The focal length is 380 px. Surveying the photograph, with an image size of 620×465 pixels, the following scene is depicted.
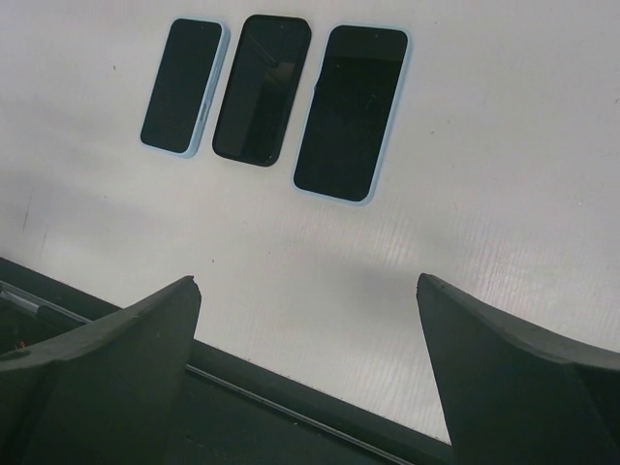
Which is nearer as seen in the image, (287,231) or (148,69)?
(287,231)

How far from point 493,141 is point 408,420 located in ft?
0.87

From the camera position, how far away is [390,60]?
35.7cm

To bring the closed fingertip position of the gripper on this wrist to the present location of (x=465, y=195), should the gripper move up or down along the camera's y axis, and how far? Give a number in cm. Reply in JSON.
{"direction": "up", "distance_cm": 5.1}

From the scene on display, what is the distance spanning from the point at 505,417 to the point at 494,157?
304 millimetres

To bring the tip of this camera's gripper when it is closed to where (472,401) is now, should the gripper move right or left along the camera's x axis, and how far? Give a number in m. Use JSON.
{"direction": "right", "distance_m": 0.044}

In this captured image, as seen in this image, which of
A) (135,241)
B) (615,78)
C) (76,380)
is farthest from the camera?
(135,241)

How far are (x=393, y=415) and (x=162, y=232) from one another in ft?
1.00

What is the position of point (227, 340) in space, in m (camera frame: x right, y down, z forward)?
(-0.085, 0.113, 0.391)

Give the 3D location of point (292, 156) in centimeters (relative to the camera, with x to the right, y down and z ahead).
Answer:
(-1.7, -7.8, 38.6)

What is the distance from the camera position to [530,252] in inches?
12.72

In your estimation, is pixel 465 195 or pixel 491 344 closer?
pixel 491 344

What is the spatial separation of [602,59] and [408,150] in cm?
17.6

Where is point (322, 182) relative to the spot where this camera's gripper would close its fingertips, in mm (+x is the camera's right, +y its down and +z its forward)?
(14, -66, 215)

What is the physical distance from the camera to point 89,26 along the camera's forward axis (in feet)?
1.55

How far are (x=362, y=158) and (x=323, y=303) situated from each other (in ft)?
0.47

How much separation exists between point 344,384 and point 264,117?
0.906 feet

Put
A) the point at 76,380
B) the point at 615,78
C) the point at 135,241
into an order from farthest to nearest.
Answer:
1. the point at 135,241
2. the point at 615,78
3. the point at 76,380

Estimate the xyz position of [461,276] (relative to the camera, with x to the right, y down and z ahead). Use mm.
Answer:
(138, 40, 336)

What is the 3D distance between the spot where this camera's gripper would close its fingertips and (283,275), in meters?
0.23

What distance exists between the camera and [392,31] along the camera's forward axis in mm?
360

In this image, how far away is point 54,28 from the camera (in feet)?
1.61

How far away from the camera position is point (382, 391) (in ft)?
1.14

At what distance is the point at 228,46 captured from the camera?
41.9 centimetres

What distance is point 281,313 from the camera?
37.7 cm

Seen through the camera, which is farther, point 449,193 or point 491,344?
point 449,193

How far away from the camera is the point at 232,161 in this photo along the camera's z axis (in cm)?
40.5
